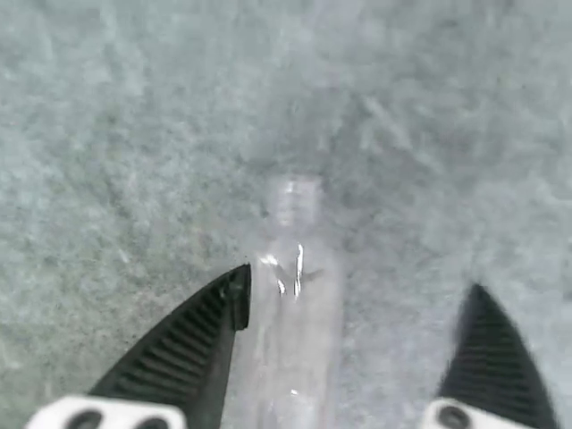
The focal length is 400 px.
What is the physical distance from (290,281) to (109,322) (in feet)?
0.266

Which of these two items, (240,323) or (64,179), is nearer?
(240,323)

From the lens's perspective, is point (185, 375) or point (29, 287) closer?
point (185, 375)

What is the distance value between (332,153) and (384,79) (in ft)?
0.126

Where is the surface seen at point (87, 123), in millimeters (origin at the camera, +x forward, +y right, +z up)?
(157, -80, 35)

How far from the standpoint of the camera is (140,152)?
163 millimetres

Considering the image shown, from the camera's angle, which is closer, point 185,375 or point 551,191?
point 185,375

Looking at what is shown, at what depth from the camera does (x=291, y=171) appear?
176 mm

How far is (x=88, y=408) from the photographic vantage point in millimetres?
72

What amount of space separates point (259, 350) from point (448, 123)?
0.137 meters

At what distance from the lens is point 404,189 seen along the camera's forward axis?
0.614ft

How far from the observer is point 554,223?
0.205 metres

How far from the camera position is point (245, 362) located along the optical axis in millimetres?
194

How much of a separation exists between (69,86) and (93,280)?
3.09 inches

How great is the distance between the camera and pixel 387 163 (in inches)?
7.19

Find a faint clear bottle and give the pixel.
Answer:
(290, 259)

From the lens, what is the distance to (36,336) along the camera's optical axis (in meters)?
0.173

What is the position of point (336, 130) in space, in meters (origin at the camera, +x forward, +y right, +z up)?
(0.175, 0.018, 0.037)
